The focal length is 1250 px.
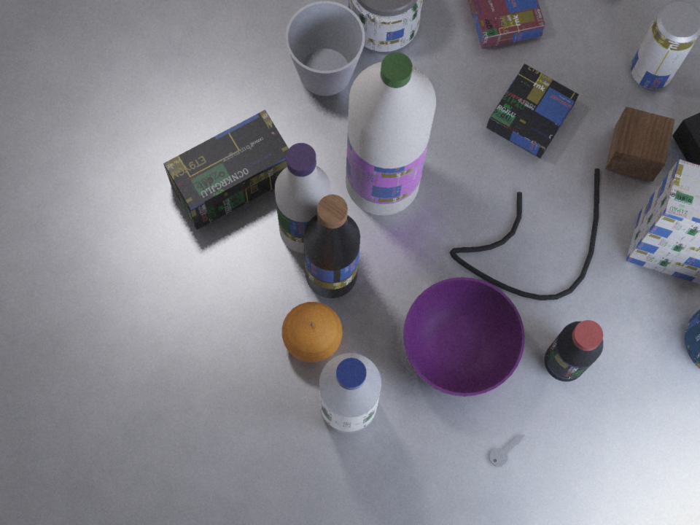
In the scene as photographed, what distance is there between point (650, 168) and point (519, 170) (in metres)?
0.15

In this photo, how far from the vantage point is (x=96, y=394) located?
140.9cm

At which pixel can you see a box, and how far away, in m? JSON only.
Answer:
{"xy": [228, 169], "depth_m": 1.411}

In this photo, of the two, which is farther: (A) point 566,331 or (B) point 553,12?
(B) point 553,12

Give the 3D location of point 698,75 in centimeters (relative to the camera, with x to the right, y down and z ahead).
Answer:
(42.7, -22.9, 153.5)

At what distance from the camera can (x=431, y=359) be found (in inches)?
55.98

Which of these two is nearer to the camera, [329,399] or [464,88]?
[329,399]

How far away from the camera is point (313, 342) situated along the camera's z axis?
1371mm

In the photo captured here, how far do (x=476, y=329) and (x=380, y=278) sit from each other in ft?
0.41

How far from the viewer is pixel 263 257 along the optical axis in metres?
1.46

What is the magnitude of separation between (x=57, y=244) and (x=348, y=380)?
0.43 meters

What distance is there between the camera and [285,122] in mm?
1507

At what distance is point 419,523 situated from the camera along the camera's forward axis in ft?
4.51

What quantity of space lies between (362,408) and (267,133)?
0.35m

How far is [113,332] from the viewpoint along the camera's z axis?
1430 millimetres

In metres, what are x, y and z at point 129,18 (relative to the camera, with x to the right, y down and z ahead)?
(-0.271, -0.300, 1.542)

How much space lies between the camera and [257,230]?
1.47 metres

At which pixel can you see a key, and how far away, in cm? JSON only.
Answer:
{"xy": [504, 452], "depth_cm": 139.6}
